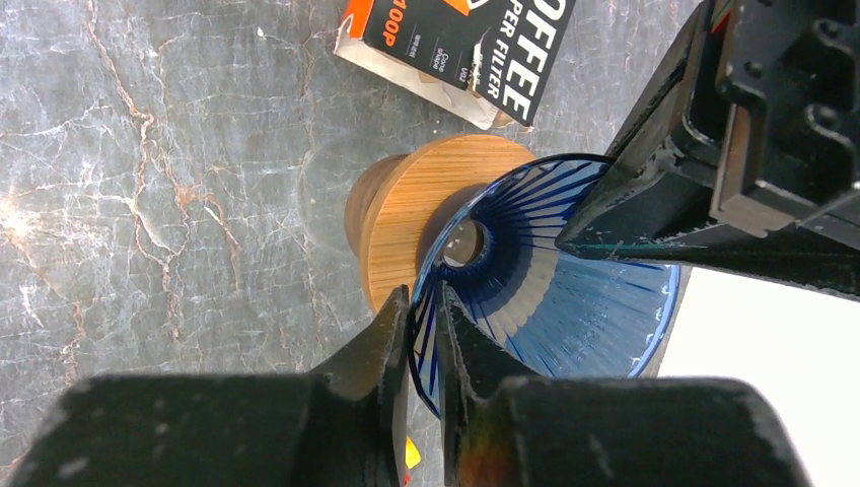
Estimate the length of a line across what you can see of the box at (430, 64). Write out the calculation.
Real size ≈ 13.1 cm
Opposite edges: (357, 64), (552, 64)
Apparent size = 552 - 357 = 195 px
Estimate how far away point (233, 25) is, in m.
0.249
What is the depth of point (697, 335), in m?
0.561
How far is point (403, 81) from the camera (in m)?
0.304
